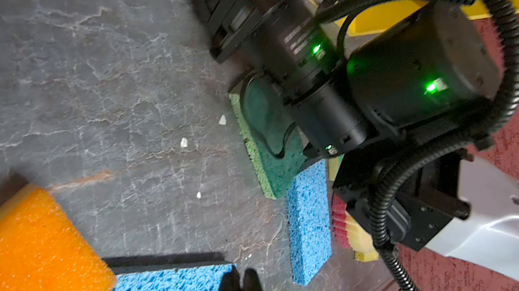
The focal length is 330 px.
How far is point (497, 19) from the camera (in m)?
0.163
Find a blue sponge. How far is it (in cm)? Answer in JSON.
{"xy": [307, 196], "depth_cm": 38.6}
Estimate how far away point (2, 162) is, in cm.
16.6
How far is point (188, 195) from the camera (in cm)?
26.3
